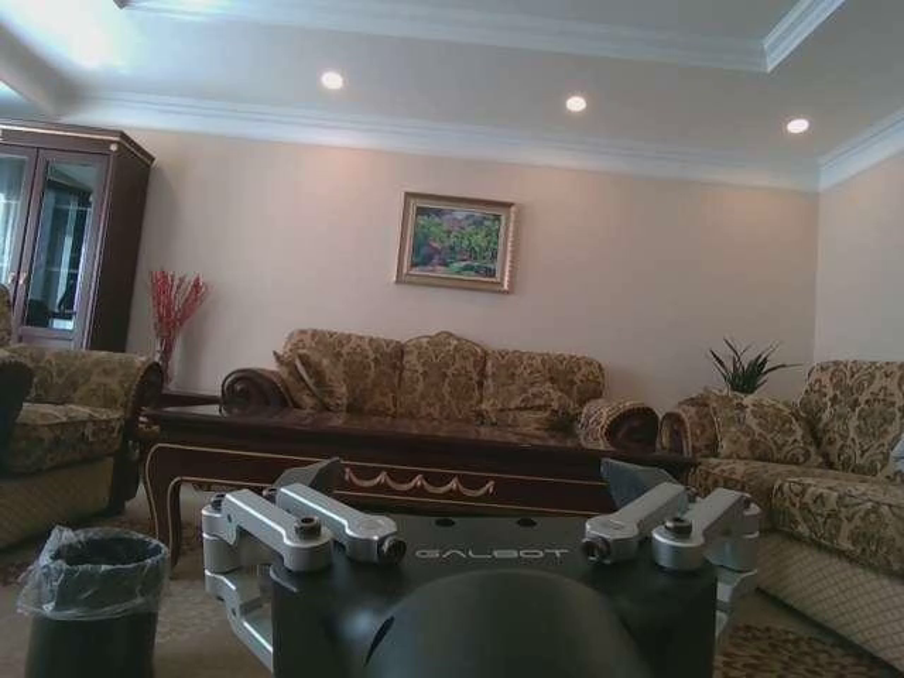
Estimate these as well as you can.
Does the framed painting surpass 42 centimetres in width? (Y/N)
Y

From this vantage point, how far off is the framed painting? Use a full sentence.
The range from the camera to the framed painting is 376 centimetres.

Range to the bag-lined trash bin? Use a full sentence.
The distance between the camera and the bag-lined trash bin comes out to 99 centimetres.

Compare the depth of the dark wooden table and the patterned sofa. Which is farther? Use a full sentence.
Out of the dark wooden table and the patterned sofa, the one further from the camera is the patterned sofa.

